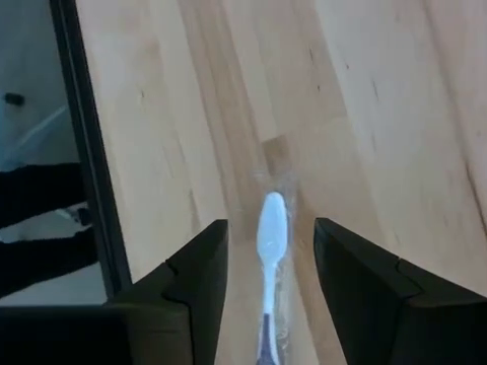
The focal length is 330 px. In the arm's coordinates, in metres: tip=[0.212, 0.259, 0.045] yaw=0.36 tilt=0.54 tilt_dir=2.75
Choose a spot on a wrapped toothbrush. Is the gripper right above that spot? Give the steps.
Wrapped toothbrush: at (271, 228)
Spot straight below the gripper: (312, 219)
Error right in the picture ≈ -0.018 m
Error up in the picture ≈ -0.004 m
Picture right, in the arm's axes = (cos(yaw), sin(yaw)) = (cos(0.36), sin(0.36)) = (0.936, 0.352)
Picture up, in the arm's axes = (-sin(yaw), cos(yaw)) = (-0.352, 0.936)
Move = error right × picture right + error up × picture up = -0.018 × (0.936, 0.352) + (-0.004) × (-0.352, 0.936) = (-0.015, -0.010) m
New position = tip + move = (0.212, 0.259) + (-0.015, -0.010) = (0.197, 0.249) m
Length of the move = √((-0.015)² + (-0.010)²) = 0.018 m
Lined up (within 0.02 m)? 0.018 < 0.02, so yes
